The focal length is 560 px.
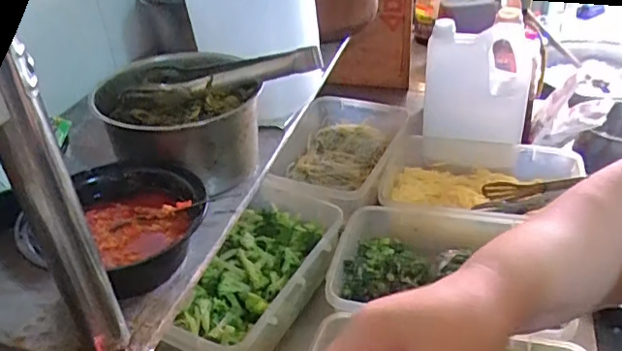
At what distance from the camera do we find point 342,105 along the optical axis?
1.199m

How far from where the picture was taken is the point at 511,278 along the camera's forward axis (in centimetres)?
29.3

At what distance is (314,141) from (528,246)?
874mm

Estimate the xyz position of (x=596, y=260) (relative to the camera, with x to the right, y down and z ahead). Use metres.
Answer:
(0.166, 0.049, 0.326)

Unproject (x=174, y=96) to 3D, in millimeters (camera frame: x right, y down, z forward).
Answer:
(-152, -88, 626)

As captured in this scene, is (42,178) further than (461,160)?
No

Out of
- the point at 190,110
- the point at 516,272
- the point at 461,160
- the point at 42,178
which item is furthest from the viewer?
the point at 461,160

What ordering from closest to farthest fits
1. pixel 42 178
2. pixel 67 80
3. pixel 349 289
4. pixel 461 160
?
pixel 42 178
pixel 349 289
pixel 67 80
pixel 461 160

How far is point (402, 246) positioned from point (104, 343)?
51.6 cm

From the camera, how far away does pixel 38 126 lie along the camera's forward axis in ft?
1.153

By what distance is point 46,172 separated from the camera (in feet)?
1.206

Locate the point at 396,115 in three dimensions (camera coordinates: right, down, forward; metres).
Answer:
(0.186, -0.129, 1.216)

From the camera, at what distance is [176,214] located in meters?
0.531

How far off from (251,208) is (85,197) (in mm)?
419

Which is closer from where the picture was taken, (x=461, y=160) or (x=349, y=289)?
(x=349, y=289)

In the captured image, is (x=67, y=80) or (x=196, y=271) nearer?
(x=196, y=271)

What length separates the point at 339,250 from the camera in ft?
2.587

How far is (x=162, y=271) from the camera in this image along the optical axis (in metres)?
0.522

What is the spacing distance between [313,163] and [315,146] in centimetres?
6.5

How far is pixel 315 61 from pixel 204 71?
0.130 m

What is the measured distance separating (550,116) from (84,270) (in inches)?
42.87

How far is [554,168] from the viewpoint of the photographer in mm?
1042

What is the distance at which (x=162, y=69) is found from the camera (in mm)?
674
